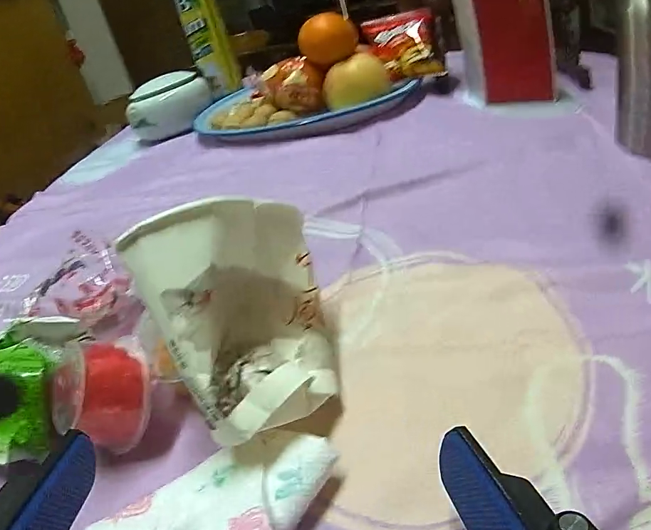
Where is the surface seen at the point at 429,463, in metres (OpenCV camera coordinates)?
(0.041, 0.072, 0.148)

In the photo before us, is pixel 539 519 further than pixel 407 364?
No

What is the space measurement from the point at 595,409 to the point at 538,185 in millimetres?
191

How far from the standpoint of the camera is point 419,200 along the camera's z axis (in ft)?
0.993

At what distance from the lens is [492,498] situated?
81mm

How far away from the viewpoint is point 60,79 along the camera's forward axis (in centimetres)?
202.5

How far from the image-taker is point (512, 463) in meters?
0.140

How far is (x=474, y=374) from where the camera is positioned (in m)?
0.178

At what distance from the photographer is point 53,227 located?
1.442 ft

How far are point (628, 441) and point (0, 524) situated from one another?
0.653 feet

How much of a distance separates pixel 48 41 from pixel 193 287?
265.1cm

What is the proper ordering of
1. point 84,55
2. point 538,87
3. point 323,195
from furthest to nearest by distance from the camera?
point 84,55, point 538,87, point 323,195

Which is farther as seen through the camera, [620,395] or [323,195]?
[323,195]

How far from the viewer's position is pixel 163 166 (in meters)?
0.507

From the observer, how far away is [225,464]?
155 millimetres

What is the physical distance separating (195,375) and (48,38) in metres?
2.678

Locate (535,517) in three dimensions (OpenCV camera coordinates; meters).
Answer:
(0.044, 0.048, 0.070)

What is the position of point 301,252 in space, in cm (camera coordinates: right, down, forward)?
(-1.0, -0.5, 18.9)

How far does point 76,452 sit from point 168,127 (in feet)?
1.951

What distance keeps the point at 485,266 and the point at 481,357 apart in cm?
6.6

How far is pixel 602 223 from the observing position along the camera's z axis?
243mm

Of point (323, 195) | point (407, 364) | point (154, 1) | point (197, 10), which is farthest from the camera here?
point (154, 1)

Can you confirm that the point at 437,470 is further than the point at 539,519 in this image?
Yes
